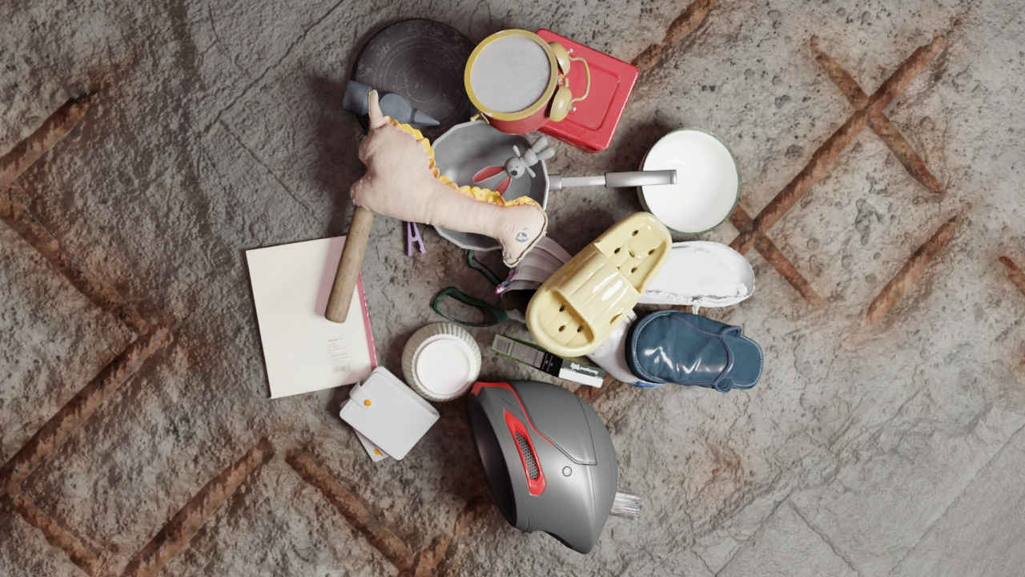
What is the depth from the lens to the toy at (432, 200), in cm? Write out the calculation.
Edges: (368, 107), (546, 231)
Physical size across the view ≈ 28.1 cm
Size in pixels = √((546 − 368)² + (231 − 107)²) = 217 px
Focal length ≈ 730 px
Depth = focal length × physical size / size in pixels = 730 × 28.1 / 217 = 94.5 cm
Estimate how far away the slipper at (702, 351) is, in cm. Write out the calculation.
Edges: (626, 341), (762, 359)
Physical size across the view ≈ 19.6 cm
Size in pixels = √((762 − 626)² + (359 − 341)²) = 137 px
Depth = focal length × physical size / size in pixels = 730 × 19.6 / 137 = 104.4 cm
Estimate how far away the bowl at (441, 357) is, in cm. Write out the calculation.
Edges: (401, 361), (481, 361)
Physical size across the view ≈ 11.3 cm
Size in pixels = 481 − 401 = 80 px
Depth = focal length × physical size / size in pixels = 730 × 11.3 / 80 = 103.1 cm
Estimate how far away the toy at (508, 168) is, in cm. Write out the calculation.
Edges: (479, 183), (543, 135)
Physical size across the view ≈ 10.6 cm
Size in pixels = √((543 − 479)² + (183 − 135)²) = 80 px
Depth = focal length × physical size / size in pixels = 730 × 10.6 / 80 = 96.7 cm
